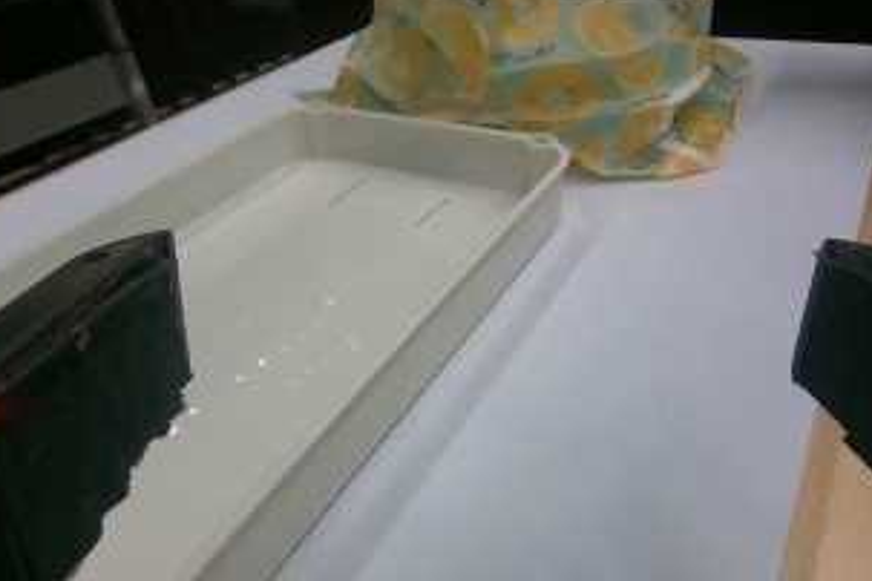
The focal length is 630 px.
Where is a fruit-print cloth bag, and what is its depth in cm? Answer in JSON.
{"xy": [493, 47], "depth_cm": 35.0}
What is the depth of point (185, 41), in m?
2.028
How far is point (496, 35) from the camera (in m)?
0.348
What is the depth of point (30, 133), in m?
1.724
